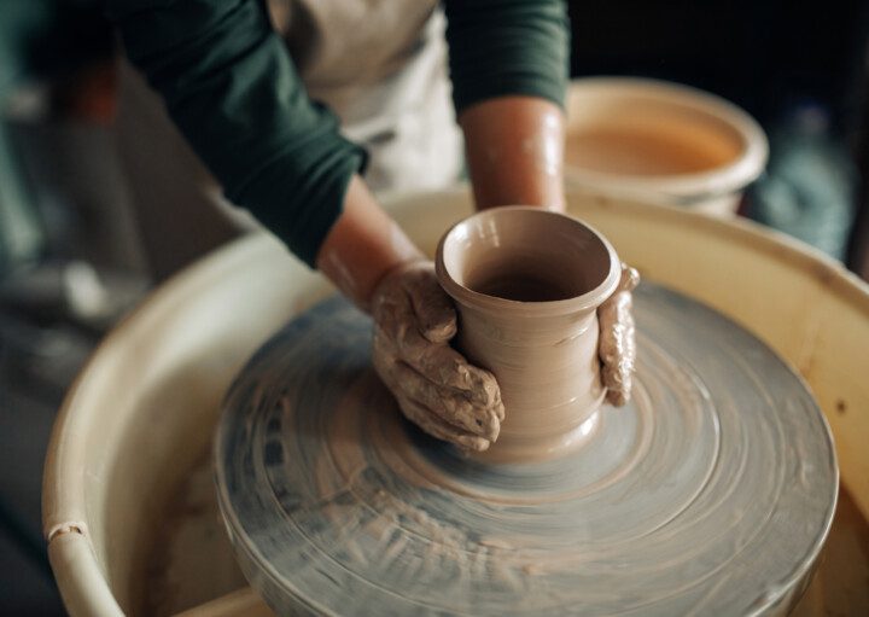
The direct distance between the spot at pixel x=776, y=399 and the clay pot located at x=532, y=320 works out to 18.2 cm.
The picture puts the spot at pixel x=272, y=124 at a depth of 69.2 cm.
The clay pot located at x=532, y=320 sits 61.1 cm from the camera.
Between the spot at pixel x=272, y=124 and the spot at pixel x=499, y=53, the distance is 15.0 cm.
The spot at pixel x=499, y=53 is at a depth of 75.1 cm.
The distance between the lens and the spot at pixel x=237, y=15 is 69.7 cm.
